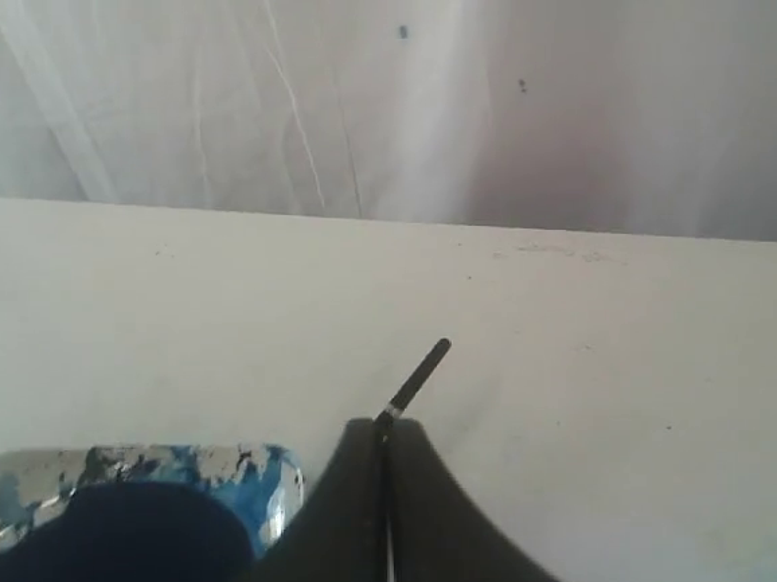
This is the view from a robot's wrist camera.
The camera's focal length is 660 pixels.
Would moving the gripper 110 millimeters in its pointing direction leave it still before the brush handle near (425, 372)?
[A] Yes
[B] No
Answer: A
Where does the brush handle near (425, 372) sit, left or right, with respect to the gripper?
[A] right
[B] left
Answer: A
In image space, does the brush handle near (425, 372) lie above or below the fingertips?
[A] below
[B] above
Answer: B
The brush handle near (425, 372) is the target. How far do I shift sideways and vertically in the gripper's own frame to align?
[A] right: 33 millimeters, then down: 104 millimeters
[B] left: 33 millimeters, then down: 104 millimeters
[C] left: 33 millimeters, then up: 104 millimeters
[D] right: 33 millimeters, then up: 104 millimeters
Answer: A
